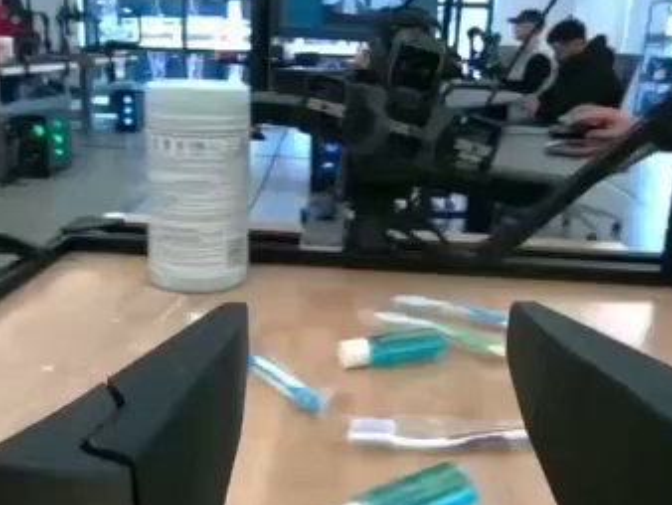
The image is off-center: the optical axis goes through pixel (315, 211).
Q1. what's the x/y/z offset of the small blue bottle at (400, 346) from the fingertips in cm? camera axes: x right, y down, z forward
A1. (6.1, 9.3, 42.4)

